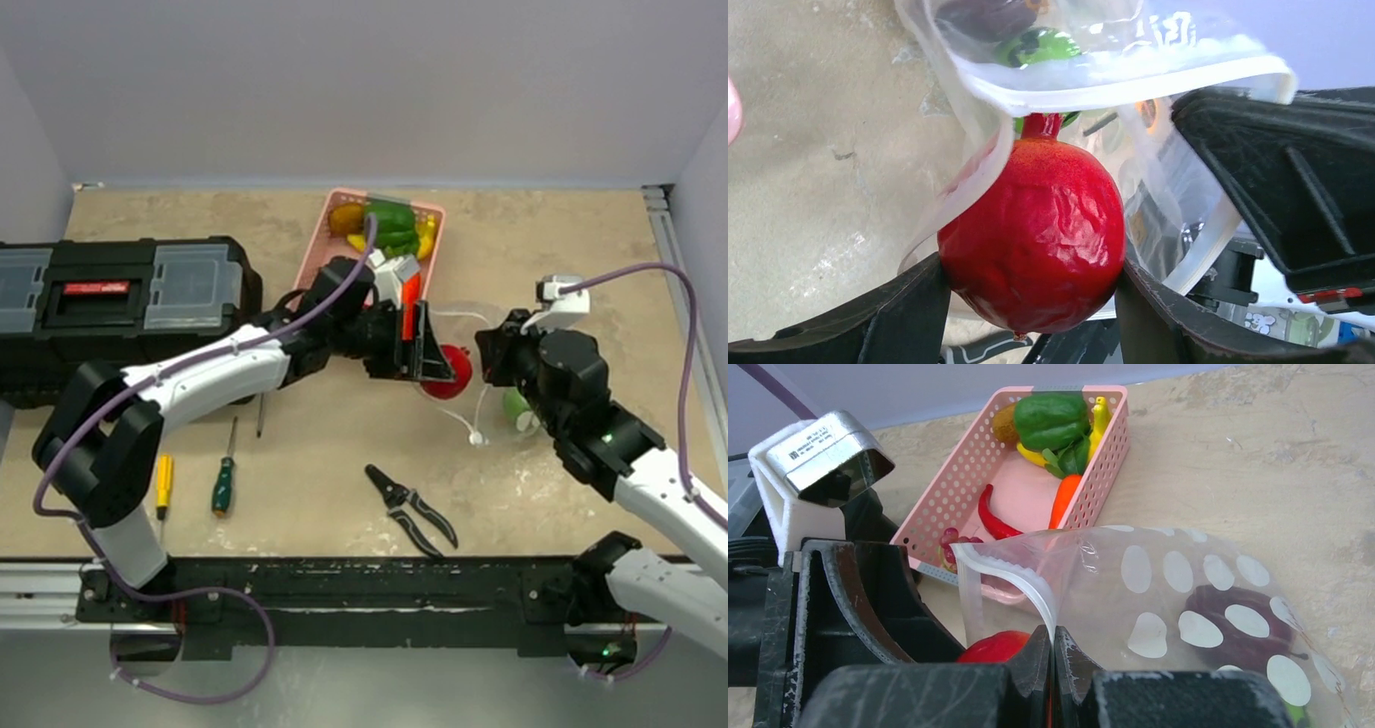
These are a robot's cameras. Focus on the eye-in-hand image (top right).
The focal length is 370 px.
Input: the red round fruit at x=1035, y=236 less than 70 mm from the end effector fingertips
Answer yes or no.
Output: yes
